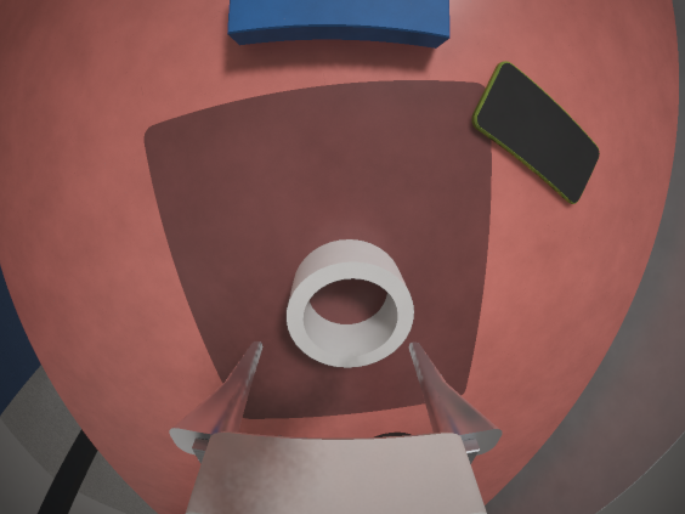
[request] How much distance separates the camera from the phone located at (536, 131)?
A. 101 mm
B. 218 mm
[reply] B
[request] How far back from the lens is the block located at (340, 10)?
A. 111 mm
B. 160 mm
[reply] B
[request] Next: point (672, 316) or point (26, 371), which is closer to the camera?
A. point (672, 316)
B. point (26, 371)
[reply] A
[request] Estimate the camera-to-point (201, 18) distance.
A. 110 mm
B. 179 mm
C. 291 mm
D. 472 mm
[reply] B
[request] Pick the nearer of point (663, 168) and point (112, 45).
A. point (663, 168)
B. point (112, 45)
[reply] B
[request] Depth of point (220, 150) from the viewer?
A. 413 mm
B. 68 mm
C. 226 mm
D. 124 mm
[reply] C
